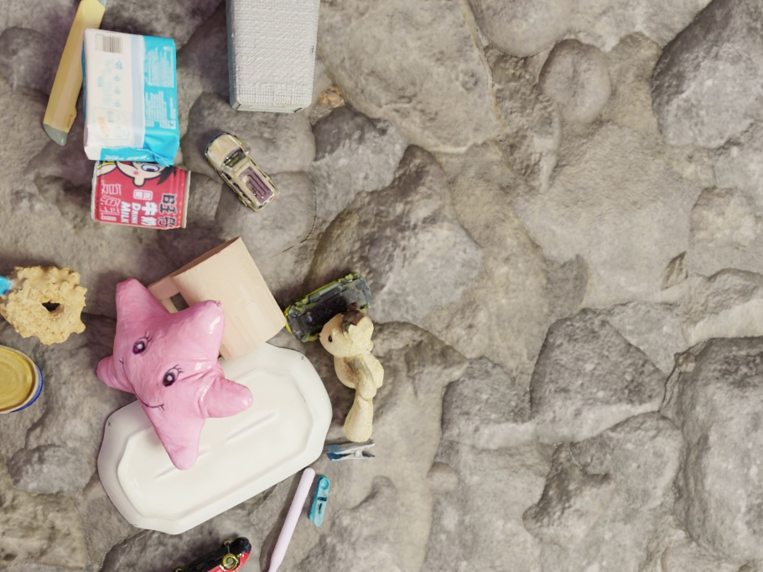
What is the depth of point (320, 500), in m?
0.873
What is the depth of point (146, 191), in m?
0.751
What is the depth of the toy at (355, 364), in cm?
83.7
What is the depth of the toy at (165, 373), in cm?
77.4
